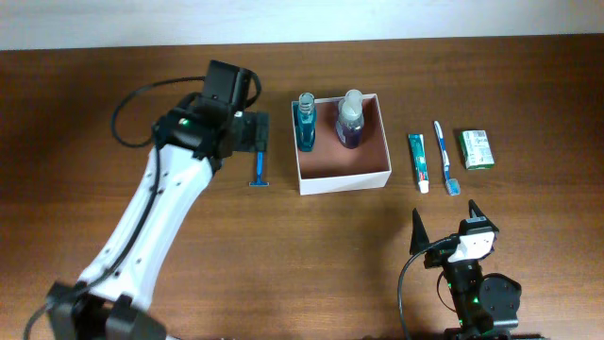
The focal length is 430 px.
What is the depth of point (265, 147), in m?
0.717
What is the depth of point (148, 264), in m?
0.436
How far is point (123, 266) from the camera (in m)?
0.424
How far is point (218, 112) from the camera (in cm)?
56.0
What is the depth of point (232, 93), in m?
0.571
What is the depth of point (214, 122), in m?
0.513
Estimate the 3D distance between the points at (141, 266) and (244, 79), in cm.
27.9
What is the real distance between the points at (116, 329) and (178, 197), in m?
0.143
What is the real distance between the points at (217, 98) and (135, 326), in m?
0.289
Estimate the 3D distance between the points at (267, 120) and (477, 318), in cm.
44.5
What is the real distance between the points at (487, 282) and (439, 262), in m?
0.118
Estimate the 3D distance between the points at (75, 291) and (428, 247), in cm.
52.4
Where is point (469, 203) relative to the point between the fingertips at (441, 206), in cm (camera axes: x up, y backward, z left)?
0.6, 0.8, -4.8
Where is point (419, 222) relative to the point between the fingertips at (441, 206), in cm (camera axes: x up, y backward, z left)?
-2.5, 3.4, 4.8
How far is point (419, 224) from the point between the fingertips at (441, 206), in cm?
6.7
